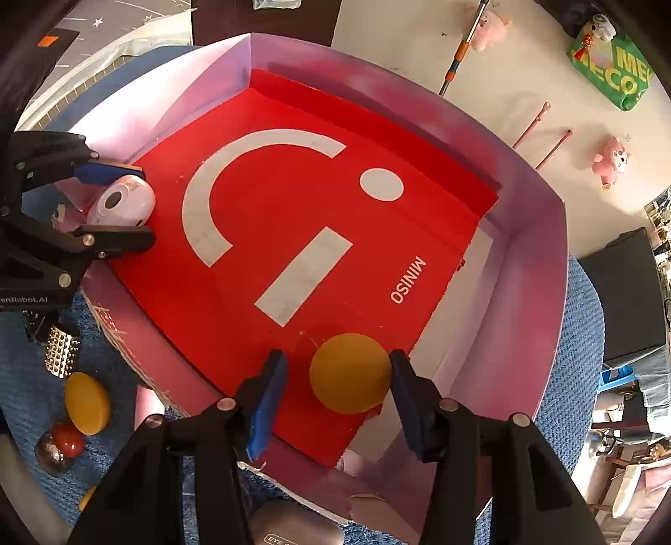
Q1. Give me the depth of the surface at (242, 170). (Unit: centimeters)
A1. 16.2 cm

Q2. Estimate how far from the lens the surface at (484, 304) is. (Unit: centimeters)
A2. 16.1 cm

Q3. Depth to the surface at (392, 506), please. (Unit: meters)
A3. 0.093 m

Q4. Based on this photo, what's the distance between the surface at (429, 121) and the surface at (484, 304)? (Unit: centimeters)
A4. 13.9 cm

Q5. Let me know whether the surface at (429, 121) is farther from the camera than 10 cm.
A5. yes

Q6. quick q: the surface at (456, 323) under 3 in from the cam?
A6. no

